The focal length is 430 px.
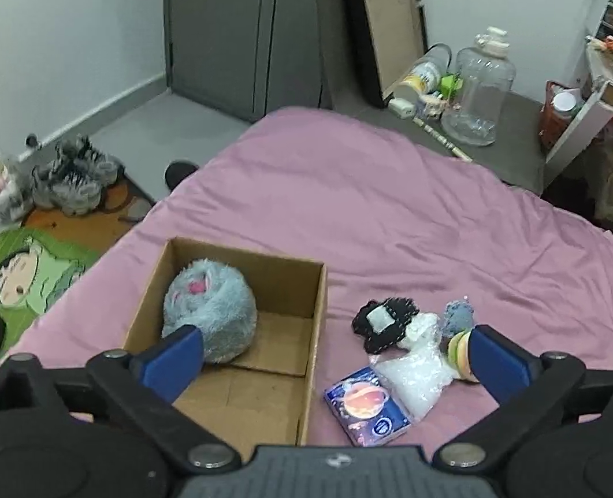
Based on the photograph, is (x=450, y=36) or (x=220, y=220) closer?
(x=220, y=220)

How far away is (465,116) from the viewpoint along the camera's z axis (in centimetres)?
72.0

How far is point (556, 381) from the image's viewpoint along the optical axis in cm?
7.8

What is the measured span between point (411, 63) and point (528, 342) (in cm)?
72.8

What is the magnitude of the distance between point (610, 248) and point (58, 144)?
1.391 metres

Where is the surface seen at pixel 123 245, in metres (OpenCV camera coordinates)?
(-0.218, -0.003, 0.482)

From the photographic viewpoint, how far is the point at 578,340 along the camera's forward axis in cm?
42.1

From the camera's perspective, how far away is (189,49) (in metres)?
1.429

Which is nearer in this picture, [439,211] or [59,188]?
[439,211]

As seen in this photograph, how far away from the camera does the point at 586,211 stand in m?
0.865

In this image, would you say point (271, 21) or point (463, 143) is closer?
point (463, 143)

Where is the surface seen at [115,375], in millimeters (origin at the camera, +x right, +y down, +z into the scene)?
(-43, 28, 86)

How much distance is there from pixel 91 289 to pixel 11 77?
38.95 inches

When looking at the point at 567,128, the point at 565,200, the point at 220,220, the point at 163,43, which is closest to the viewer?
the point at 220,220

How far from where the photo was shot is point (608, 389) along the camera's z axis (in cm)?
7.6

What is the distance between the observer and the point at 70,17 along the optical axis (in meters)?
1.037

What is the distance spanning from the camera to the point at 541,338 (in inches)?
16.77

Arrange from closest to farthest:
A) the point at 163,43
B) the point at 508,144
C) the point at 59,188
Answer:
the point at 508,144
the point at 59,188
the point at 163,43

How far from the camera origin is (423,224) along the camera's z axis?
21.11 inches

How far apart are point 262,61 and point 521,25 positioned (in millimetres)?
813

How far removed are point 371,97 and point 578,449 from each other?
82.0 centimetres

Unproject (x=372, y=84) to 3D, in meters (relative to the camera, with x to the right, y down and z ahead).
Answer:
(0.126, -0.318, 0.783)

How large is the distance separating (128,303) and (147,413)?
0.389 meters
